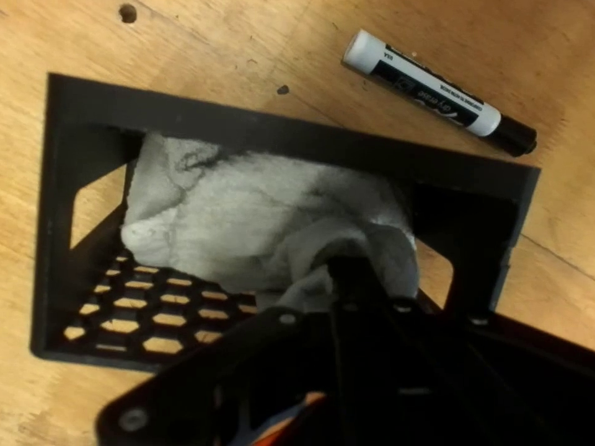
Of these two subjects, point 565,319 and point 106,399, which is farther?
point 565,319

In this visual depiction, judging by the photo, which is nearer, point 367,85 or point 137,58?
point 137,58

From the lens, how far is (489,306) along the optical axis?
16.1cm

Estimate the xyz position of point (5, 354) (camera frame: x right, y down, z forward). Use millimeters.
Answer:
(-167, 75, 249)

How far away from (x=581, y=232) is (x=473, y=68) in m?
0.125

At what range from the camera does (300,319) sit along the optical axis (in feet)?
0.394

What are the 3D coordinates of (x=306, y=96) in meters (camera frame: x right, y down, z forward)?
(0.005, -0.070, 0.255)

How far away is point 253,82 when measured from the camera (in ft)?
0.816

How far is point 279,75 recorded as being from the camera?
0.250 m

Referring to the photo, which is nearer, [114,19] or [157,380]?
[157,380]

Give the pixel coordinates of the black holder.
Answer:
[266, 132]

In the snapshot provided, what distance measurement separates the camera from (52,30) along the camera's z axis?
22.8 cm

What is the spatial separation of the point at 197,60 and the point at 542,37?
0.197m

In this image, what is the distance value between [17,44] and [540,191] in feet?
1.005

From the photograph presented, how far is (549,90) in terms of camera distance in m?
0.277

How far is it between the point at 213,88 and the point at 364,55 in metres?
0.082

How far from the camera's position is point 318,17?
0.817 feet

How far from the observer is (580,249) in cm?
29.9
